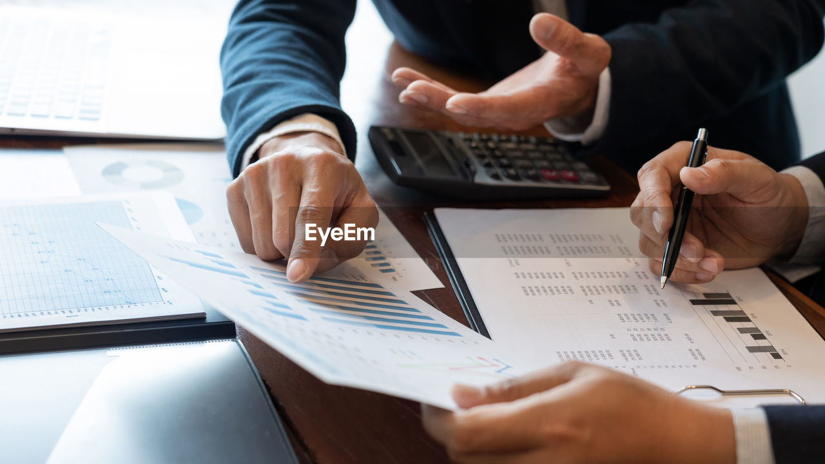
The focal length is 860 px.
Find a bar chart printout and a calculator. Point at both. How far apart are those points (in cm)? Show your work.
Bar chart printout: pixel (336, 322), depth ~ 48.5 cm
Calculator: pixel (483, 164), depth ~ 72.8 cm
Gap across the image ~ 14.9 cm
Depth gap = 72.8 - 48.5 = 24.3 cm
Straight-line distance = sqrt(gap across the image**2 + depth gap**2) = sqrt(14.9**2 + 24.3**2) = 28.5 cm
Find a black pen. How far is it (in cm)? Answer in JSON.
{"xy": [683, 209], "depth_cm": 61.6}
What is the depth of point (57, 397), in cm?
47.2
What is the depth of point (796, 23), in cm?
82.7
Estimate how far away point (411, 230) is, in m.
0.66
